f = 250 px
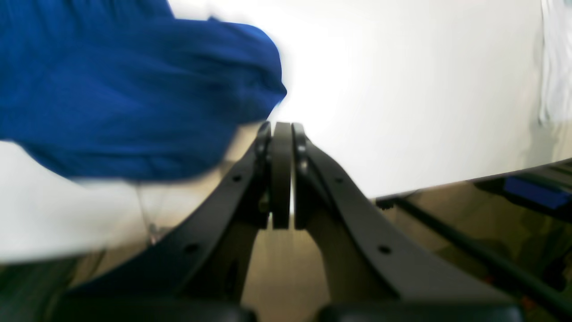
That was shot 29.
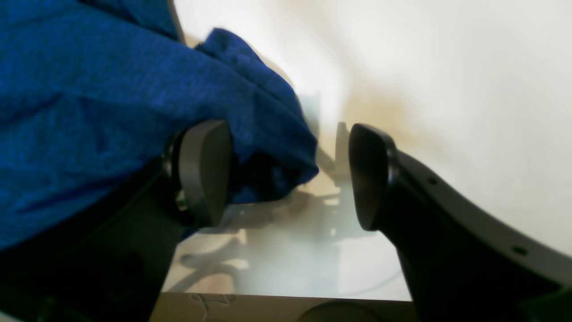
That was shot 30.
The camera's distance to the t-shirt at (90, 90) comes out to 110 mm.
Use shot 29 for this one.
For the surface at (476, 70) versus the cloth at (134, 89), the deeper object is the surface at (476, 70).
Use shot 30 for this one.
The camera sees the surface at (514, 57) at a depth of 133 mm.
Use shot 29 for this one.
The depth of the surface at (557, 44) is 300 mm.
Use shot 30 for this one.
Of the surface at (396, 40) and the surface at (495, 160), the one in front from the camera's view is the surface at (396, 40).
